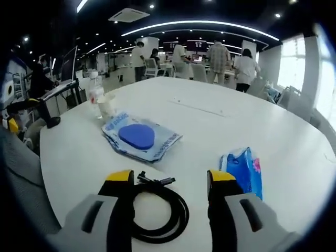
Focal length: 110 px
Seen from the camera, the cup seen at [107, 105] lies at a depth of 12 inches.
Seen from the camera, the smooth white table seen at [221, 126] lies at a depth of 13 inches.
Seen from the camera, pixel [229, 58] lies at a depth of 81 inches.
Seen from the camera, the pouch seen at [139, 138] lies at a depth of 10 inches.
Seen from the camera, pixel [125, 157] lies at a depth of 9 inches.
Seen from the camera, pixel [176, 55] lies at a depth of 98 inches.
